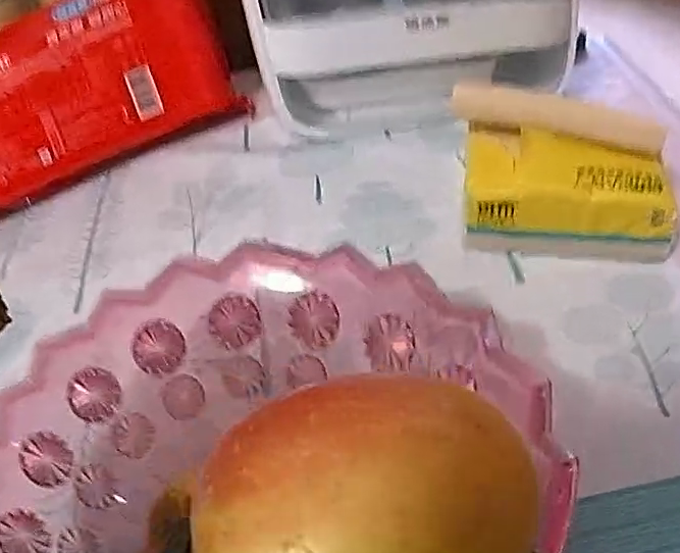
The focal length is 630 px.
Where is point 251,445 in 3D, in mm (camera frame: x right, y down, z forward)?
(-14, 26, 92)

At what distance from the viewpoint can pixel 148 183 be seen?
1.691ft

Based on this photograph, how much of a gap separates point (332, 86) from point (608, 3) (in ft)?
8.525

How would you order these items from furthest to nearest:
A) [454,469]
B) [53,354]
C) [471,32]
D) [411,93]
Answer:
[411,93]
[471,32]
[53,354]
[454,469]

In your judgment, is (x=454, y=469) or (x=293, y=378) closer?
(x=454, y=469)

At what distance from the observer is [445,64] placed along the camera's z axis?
46.7 cm

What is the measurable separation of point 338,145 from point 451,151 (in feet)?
0.301

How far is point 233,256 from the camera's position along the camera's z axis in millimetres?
326

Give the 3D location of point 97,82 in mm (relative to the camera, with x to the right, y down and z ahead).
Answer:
(-205, -172, 489)

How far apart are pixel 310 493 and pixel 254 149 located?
1.531ft

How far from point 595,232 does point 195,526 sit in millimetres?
334

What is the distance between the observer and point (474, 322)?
27.4 cm

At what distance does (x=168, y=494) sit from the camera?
240mm

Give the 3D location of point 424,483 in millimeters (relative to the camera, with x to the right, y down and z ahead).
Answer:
(12, 28, 82)

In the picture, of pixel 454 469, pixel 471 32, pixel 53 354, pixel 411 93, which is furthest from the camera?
pixel 411 93

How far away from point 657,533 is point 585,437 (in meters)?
0.063

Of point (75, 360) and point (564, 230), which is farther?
point (564, 230)

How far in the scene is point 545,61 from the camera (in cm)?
46.6

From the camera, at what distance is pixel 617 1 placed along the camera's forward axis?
250.8 cm

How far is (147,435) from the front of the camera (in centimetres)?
31.0

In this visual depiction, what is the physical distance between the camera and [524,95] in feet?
1.196

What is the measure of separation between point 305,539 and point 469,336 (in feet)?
0.677
